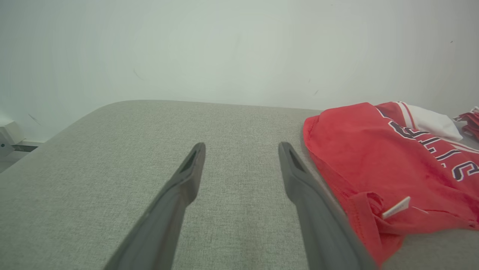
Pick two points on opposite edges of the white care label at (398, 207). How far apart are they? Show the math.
Real size ≈ 2.6 cm
Edge pixels: (383, 218), (409, 201)
Size in pixels = √((409 - 383)² + (218 - 201)²) = 31 px
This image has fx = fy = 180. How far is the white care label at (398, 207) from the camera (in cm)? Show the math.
Distance from the camera = focal length × real size / size in pixels = 180 × 2.6 / 31 = 15.1 cm
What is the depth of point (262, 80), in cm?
58.3
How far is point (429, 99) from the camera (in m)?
0.61
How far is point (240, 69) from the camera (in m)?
0.57
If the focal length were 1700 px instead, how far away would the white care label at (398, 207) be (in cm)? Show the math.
Distance from the camera = focal length × real size / size in pixels = 1700 × 2.6 / 31 = 142.6 cm
